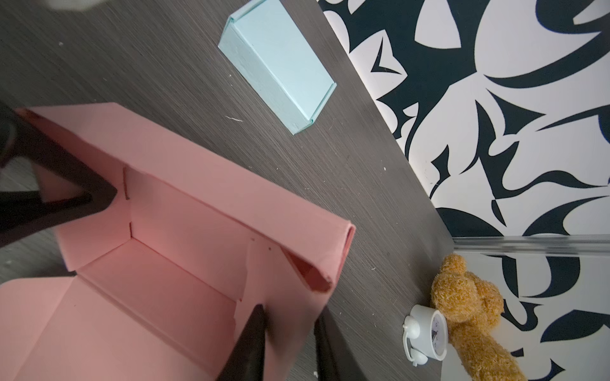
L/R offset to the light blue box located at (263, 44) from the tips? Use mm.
31 millimeters to the left.
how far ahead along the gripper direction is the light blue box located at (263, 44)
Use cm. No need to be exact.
26 centimeters.
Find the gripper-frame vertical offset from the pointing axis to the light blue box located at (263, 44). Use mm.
123 millimeters up.
